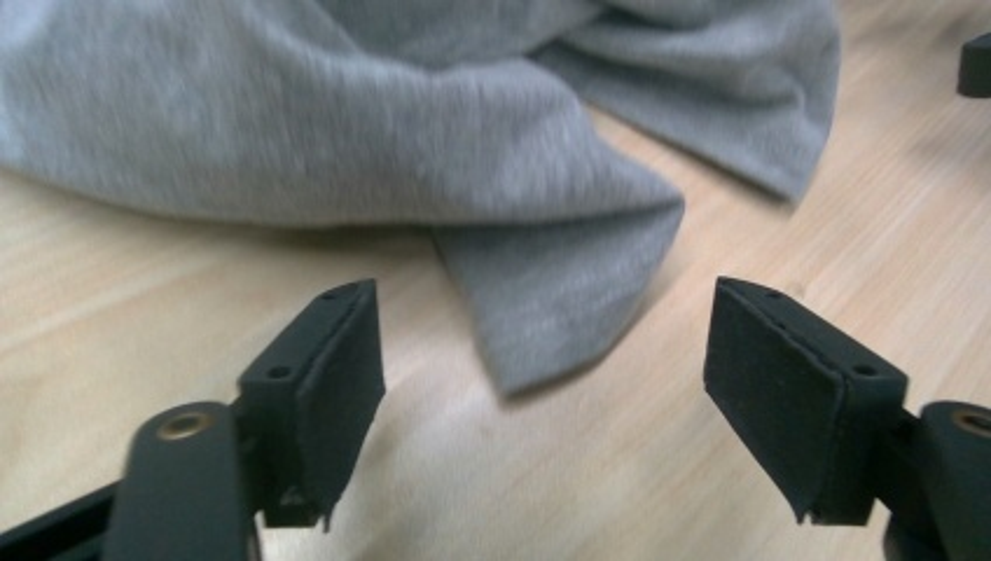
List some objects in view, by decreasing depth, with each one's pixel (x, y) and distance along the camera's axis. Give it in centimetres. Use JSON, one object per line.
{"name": "gray cloth", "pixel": [466, 120], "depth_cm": 10.7}
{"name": "black plastic part", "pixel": [807, 398], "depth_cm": 8.6}
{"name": "black plastic part", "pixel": [307, 405], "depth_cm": 7.8}
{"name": "black plastic part", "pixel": [181, 494], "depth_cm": 6.3}

